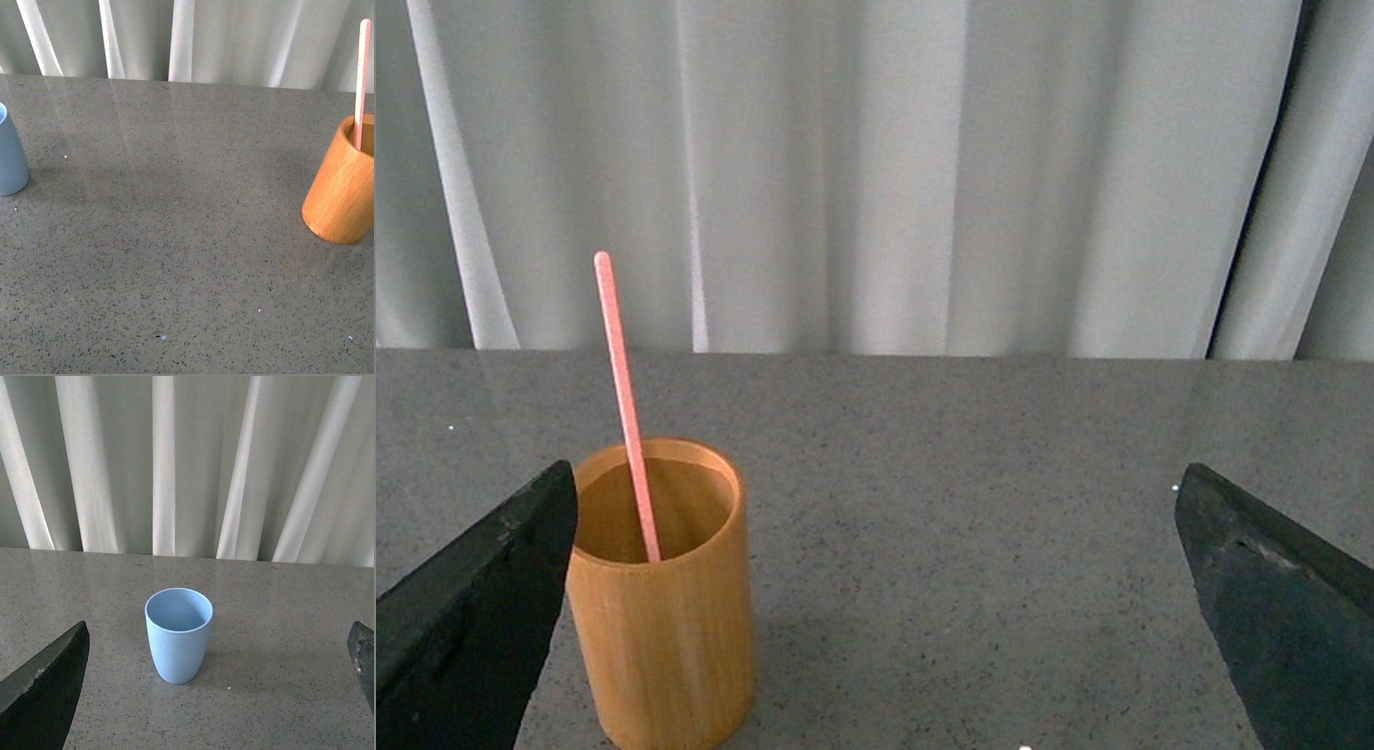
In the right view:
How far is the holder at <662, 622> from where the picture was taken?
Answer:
About 29.1 centimetres.
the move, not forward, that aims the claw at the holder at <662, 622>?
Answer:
6.4 centimetres left, 18.1 centimetres down.
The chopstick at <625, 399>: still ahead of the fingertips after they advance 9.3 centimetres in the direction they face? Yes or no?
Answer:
Yes.
